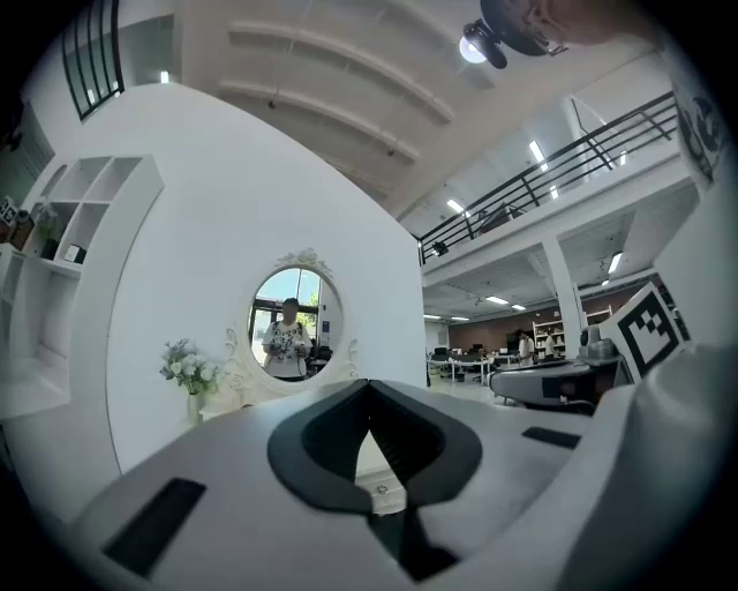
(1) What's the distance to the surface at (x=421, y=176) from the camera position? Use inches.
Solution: I'd estimate 156.4 in.
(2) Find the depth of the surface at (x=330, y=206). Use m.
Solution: The surface at (x=330, y=206) sits about 1.044 m away.
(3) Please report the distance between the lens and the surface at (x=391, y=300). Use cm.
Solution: About 114.0 cm from the camera.
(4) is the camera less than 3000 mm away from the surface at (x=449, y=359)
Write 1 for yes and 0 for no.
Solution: 0
